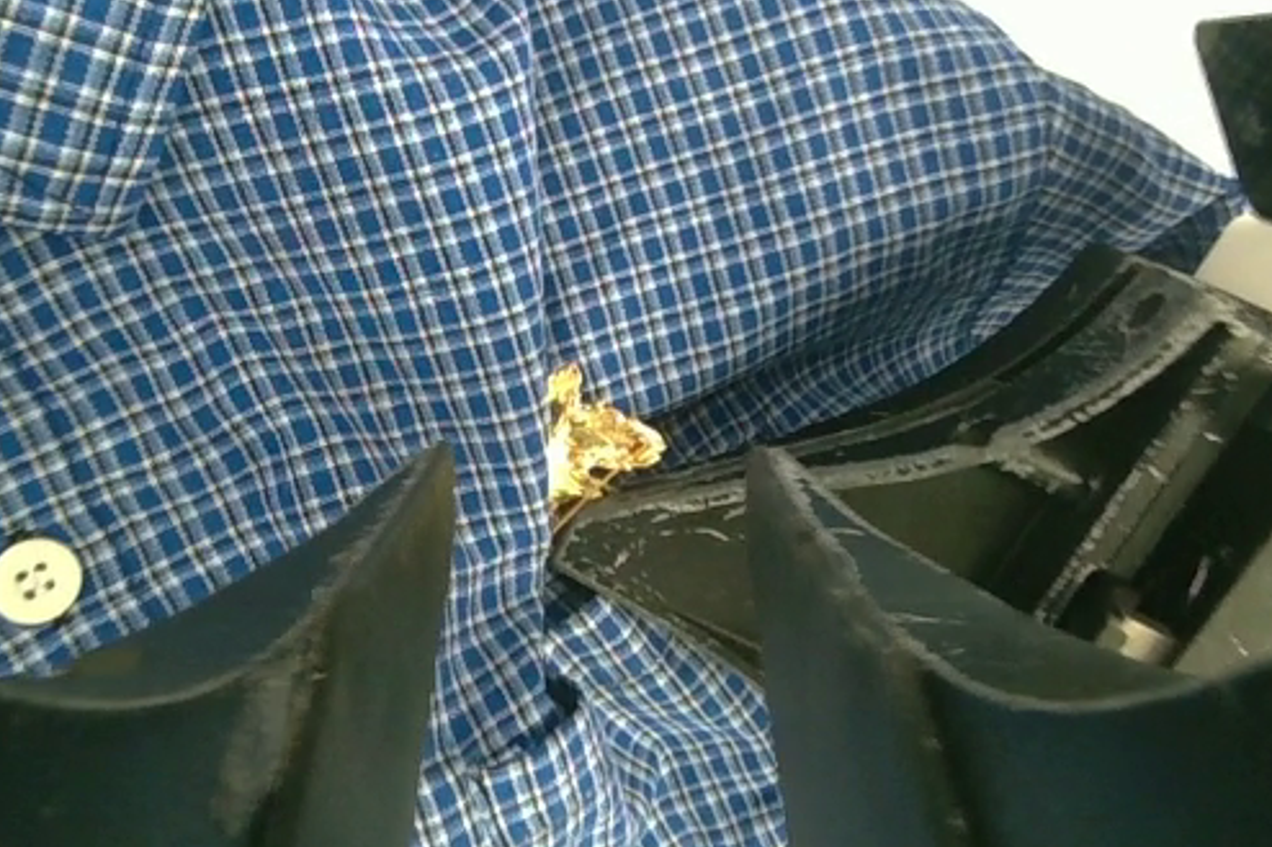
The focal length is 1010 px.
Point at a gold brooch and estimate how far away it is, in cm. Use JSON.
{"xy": [596, 436], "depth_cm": 18.9}
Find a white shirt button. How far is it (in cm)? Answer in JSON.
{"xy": [29, 577], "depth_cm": 15.3}
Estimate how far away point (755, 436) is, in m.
0.227
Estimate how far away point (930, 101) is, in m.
0.193
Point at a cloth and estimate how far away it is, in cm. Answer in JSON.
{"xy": [292, 238], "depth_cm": 16.4}
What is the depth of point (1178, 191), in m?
0.223
